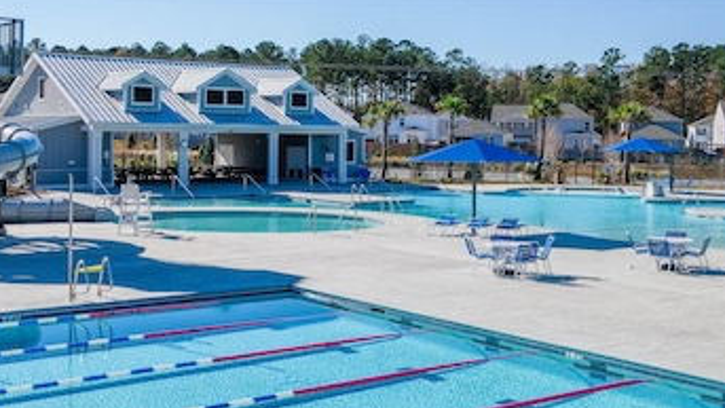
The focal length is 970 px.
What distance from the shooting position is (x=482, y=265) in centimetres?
1866

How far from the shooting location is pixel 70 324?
541 inches

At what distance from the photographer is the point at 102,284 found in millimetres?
16085

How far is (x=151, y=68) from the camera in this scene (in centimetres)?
4357

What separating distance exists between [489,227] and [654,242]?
685cm

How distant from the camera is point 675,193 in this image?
41362mm

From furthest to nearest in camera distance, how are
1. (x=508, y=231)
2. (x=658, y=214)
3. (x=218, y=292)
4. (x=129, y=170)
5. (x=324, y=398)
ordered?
(x=129, y=170)
(x=658, y=214)
(x=508, y=231)
(x=218, y=292)
(x=324, y=398)

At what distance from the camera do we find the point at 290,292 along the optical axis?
1619cm

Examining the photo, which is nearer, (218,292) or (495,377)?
(495,377)

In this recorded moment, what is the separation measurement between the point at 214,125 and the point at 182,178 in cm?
269

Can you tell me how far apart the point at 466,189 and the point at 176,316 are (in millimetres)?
30258

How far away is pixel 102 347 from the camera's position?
1283 cm

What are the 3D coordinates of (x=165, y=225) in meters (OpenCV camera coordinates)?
(-5.46, 0.58, 26.87)

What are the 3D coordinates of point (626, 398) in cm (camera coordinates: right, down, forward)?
(283, 208, 1053)

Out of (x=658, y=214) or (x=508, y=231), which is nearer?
(x=508, y=231)

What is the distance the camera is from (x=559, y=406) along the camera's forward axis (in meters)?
10.4

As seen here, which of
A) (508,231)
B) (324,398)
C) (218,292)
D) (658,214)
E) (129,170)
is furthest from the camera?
(129,170)

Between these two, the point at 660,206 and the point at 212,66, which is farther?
the point at 212,66

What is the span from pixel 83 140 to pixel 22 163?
58.0 feet

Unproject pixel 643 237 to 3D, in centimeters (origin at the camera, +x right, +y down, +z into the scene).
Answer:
(738, 88, 2558)

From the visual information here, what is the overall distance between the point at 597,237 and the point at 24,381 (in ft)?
54.0

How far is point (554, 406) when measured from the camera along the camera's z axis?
10.4 meters

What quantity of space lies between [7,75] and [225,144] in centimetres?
2647
